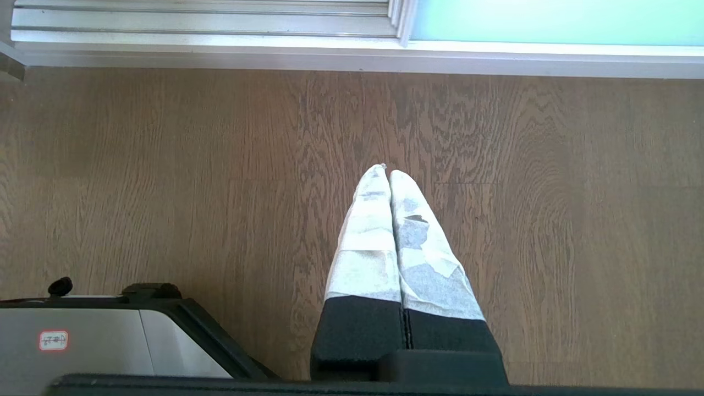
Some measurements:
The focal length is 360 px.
Camera distance of point (536, 235)? Use millimetres.
Answer: 646
Check: point (215, 266) nearer than 300mm to camera?
Answer: No.
what depth is point (592, 164) at
Use millimetres.
Answer: 662
Point (524, 262) from point (536, 235), distance? Use millimetres.
Answer: 55
Point (524, 262) — depth? Use millimetres.
Answer: 640
Tell me how far into the scene point (572, 152) sits, measured from the camera. Use millimetres.
Answer: 665
